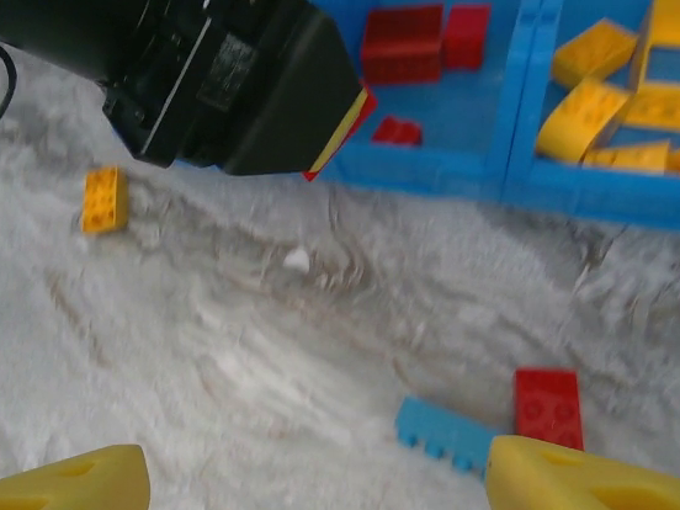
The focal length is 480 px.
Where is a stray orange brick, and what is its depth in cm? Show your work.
Location: (102, 201)
Edge pixels: (83, 200), (128, 200)
Size in pixels = 128 - 83 = 45 px
True size ≈ 3.8 cm
Depth = focal length · true size / size in pixels = 480 · 3.8 / 45 = 40.5 cm
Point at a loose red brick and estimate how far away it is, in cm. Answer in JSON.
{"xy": [547, 407], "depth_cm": 26.0}
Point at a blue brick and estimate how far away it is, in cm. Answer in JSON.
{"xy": [445, 435], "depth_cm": 25.5}
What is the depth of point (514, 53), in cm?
25.4
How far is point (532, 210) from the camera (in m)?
0.303
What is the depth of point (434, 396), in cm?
29.5
